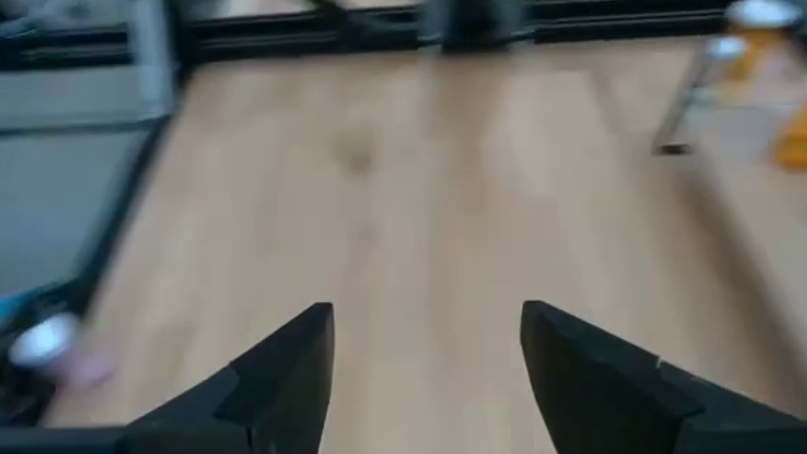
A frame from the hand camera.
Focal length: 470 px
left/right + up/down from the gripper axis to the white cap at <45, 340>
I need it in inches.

9.5 in left and 4.6 in down

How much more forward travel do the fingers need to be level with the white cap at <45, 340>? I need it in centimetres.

Approximately 16.9 cm

